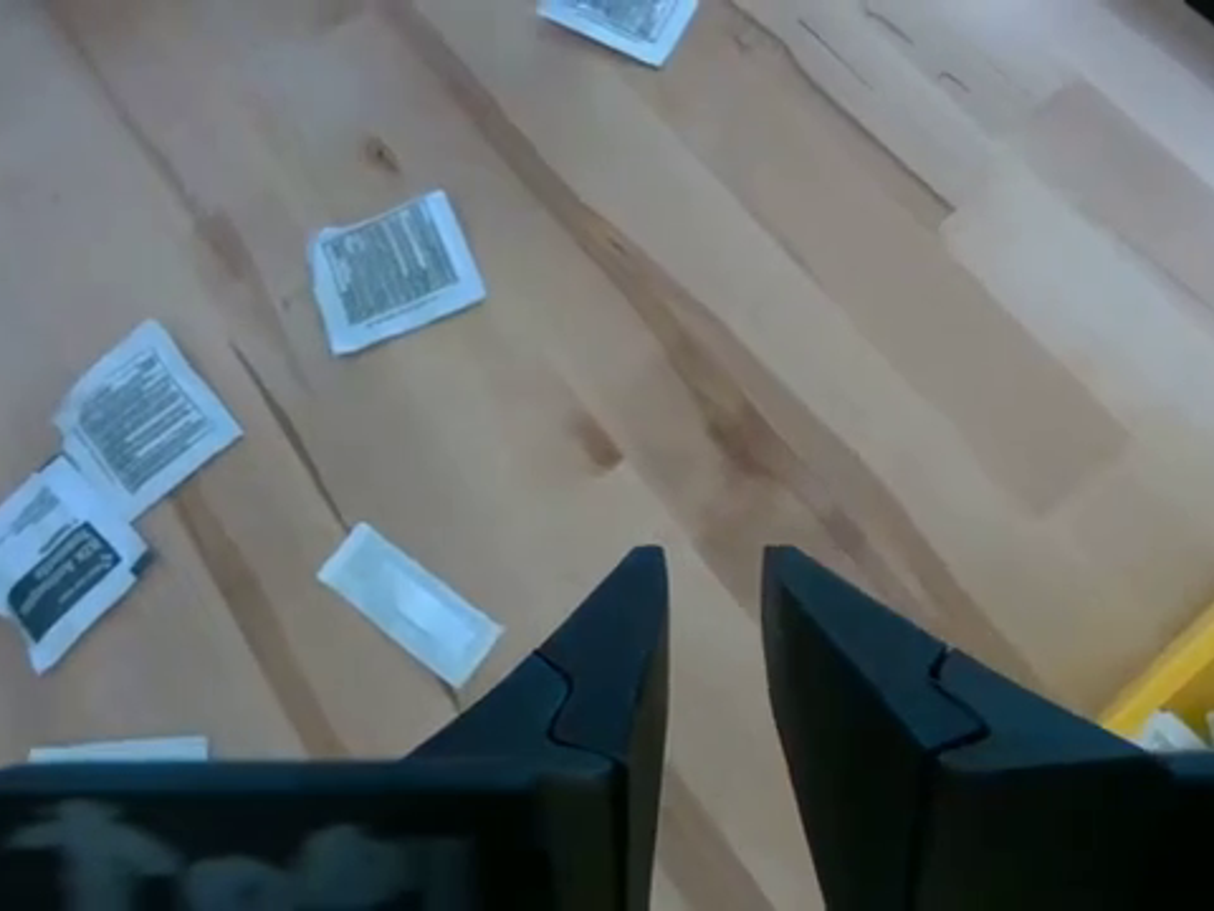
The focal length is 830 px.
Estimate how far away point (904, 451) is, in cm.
26.2
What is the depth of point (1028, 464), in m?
0.258
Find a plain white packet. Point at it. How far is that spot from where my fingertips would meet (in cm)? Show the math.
Where the fingertips would meet: pixel (734, 590), depth ≈ 10.9 cm
Plain white packet: pixel (400, 595), depth ≈ 25.9 cm
Forward = object depth − fingertip depth = 25.9 − 10.9 = 15.0 cm
Right of the fingertips ≈ -9.0 cm
Down from the fingertips ≈ 2.8 cm
Distance = √(forward² + right² + down²) = √(15.0² + (-9.0)² + 2.8²) = 17.7 cm
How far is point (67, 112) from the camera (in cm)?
32.9
